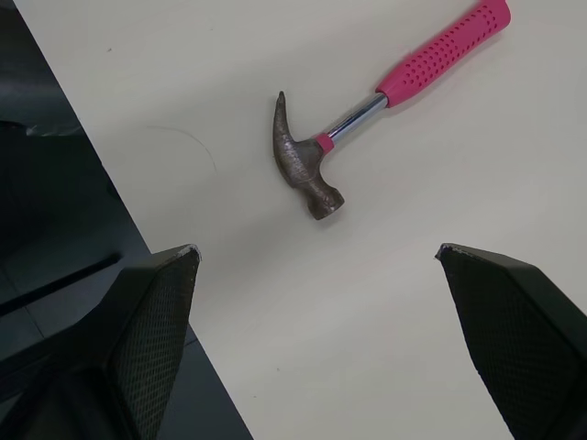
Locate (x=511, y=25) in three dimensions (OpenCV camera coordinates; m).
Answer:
(0.140, -0.128, 0.229)

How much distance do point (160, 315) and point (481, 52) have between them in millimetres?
247

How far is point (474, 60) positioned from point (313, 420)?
0.787 feet

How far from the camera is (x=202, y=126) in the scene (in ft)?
0.646

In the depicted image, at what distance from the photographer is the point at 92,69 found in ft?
0.615

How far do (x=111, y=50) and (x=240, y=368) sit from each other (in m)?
0.184

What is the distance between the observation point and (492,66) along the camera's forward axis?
0.227 metres

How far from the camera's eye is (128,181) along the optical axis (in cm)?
19.0

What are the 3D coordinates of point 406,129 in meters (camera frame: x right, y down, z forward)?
(0.068, -0.057, 0.217)

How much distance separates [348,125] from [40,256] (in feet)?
2.775

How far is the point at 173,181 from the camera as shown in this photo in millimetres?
194

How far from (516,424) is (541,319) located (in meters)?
0.024

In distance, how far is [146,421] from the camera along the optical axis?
6.7 cm

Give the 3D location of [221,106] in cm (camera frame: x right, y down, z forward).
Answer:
(-4.0, -6.4, 19.9)

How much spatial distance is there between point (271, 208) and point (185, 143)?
0.191ft

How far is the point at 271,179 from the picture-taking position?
203 millimetres

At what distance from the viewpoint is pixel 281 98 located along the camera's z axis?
0.196 m

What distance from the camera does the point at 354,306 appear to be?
20.9 centimetres
